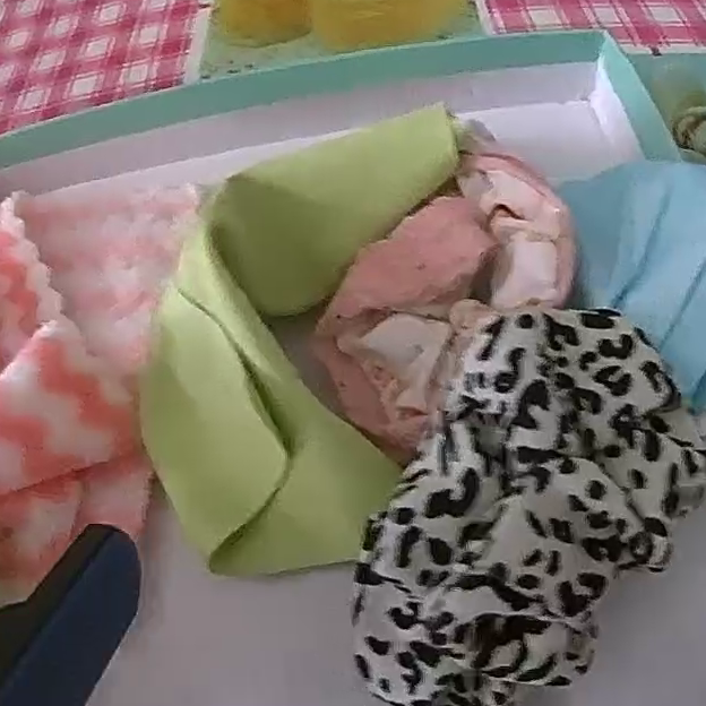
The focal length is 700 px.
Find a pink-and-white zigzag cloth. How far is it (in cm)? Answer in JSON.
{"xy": [35, 455], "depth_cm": 14.7}
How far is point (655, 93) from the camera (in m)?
0.236
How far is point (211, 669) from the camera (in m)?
0.152
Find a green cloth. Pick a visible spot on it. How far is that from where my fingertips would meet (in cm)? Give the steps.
Where the fingertips would meet: pixel (427, 518), depth ~ 12.9 cm
Green cloth: pixel (274, 485), depth ~ 15.2 cm
Forward = object depth - fingertip depth = 15.2 - 12.9 = 2.3 cm
Right of the fingertips ~ -3.4 cm
Down from the fingertips ~ -0.1 cm
Total distance = sqrt(forward**2 + right**2 + down**2) = sqrt(2.3**2 + (-3.4)**2 + (-0.1)**2) = 4.1 cm
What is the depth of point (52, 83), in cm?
26.2
